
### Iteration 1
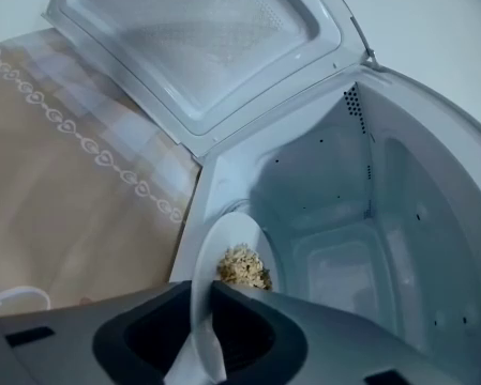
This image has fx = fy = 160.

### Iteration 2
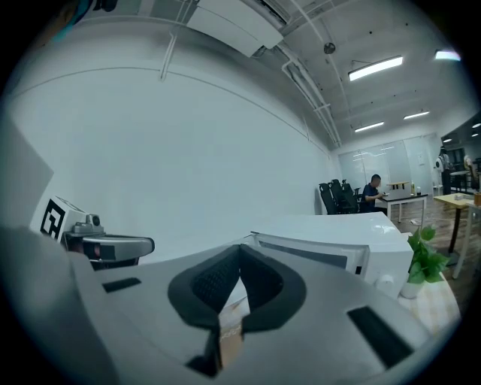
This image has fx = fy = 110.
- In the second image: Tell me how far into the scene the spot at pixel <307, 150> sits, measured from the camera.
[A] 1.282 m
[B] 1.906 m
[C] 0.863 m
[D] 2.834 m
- B
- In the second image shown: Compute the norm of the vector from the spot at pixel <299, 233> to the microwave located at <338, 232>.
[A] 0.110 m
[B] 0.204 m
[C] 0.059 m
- A
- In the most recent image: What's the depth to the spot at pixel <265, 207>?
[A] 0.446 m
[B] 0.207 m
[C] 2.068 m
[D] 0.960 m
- D
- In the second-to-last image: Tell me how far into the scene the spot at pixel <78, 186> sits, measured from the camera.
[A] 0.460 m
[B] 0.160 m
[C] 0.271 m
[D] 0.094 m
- D
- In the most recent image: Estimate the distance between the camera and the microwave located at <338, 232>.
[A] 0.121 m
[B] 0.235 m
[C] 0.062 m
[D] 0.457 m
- B
